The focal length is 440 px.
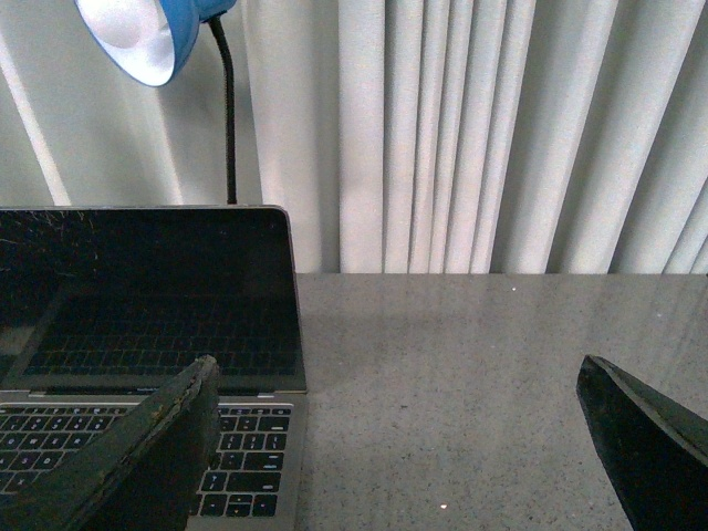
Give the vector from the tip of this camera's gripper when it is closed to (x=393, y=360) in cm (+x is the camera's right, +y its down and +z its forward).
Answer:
(3.4, 7.4, 37.6)

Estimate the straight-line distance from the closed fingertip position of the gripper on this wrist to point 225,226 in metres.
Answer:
0.241

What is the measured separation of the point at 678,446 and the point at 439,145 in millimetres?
492

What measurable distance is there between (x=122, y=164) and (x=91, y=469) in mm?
612

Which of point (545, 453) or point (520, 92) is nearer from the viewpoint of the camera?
point (545, 453)

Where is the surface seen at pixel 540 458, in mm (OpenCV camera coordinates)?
(157, 159, 369)

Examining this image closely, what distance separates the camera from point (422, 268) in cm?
63.0

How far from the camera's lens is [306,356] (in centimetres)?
48.1

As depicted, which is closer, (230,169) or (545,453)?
(545,453)

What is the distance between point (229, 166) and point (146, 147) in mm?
168

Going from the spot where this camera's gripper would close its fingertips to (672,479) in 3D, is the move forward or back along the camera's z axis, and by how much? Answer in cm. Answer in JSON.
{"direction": "back", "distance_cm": 2.6}

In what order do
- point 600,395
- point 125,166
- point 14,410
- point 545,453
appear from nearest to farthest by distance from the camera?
1. point 600,395
2. point 545,453
3. point 14,410
4. point 125,166

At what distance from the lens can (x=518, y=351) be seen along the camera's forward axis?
488 millimetres

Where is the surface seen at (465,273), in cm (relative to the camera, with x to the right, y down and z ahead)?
(15.8, 0.4, 63.0)

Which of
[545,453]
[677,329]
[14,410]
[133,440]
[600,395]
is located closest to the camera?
[133,440]

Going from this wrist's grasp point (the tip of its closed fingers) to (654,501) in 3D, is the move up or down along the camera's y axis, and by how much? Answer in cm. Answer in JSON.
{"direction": "down", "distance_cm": 1.9}

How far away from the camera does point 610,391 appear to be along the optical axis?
0.089m

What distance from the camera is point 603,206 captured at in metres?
0.580

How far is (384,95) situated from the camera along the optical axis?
499 mm

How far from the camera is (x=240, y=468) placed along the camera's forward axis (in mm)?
355

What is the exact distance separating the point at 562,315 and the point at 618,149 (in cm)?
21.6

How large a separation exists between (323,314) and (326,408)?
0.492ft

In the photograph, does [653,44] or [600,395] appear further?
[653,44]

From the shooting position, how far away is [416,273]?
2.066 feet

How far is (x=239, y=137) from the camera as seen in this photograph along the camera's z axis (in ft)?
1.803

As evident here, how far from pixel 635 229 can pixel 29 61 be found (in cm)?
78.4

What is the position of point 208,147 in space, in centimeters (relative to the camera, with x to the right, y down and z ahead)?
(-18.5, -15.6, 55.6)
